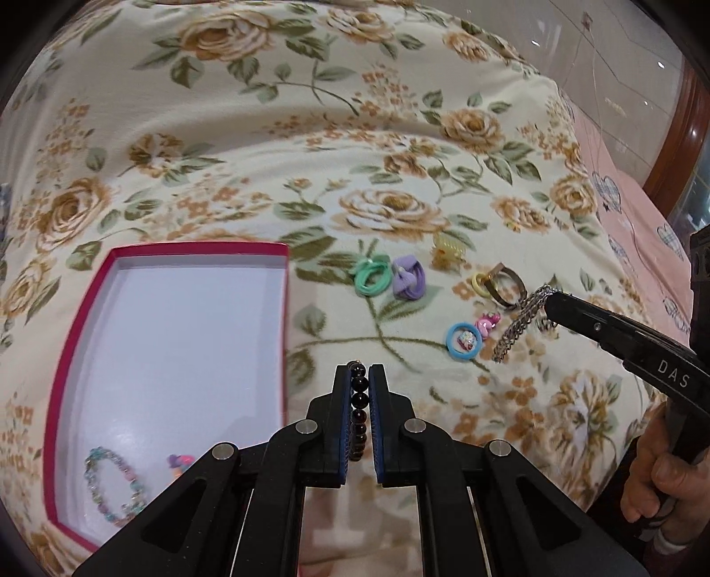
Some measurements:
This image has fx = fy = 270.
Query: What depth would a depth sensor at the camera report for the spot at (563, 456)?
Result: 17 centimeters
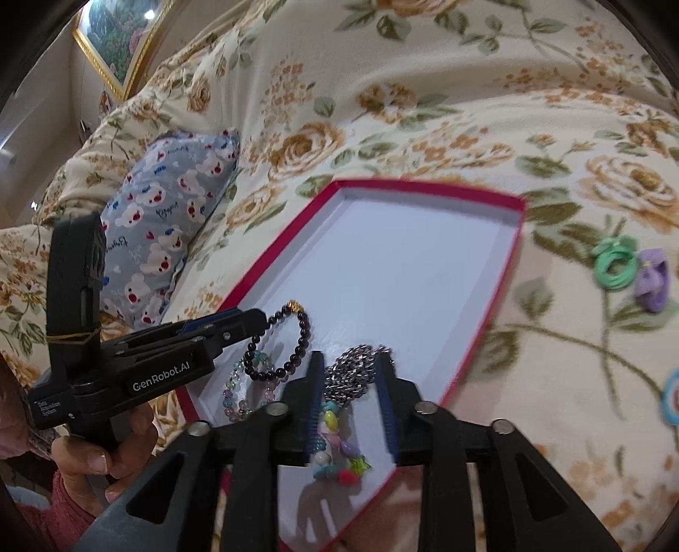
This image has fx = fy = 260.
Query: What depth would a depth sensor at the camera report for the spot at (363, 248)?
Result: 24 centimeters
